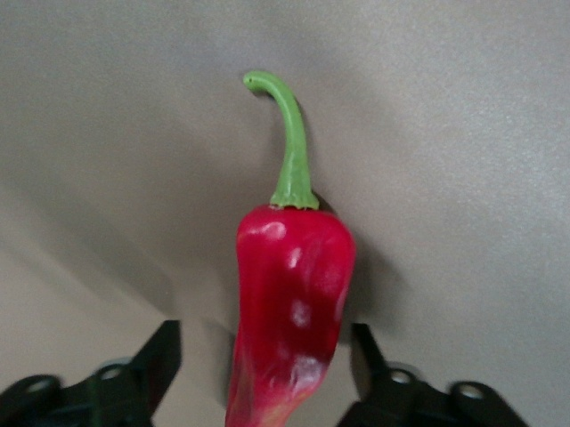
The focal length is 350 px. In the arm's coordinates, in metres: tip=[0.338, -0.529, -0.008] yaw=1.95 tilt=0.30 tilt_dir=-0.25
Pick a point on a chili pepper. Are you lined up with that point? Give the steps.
Chili pepper: pixel (296, 249)
Spot straight below the gripper: (266, 347)
Offset right in the image ≈ 0.021 m
Offset up in the image ≈ 0.068 m
Image right, in the arm's axes = (cos(yaw), sin(yaw)) = (cos(1.95), sin(1.95)) = (-0.370, 0.929)
Image up, in the arm's axes = (-sin(yaw), cos(yaw)) = (-0.929, -0.370)
Move = offset right · image right + offset up · image up = 0.021 · (-0.370, 0.929) + 0.068 · (-0.929, -0.370) = (-0.071, -0.006) m
New position = tip + move = (0.338, -0.529) + (-0.071, -0.006) = (0.267, -0.535) m
Distance to move = √((-0.071)² + (-0.006)²) = 0.071 m
Lined up (within 0.02 m)? 0.071 ≥ 0.02, so no
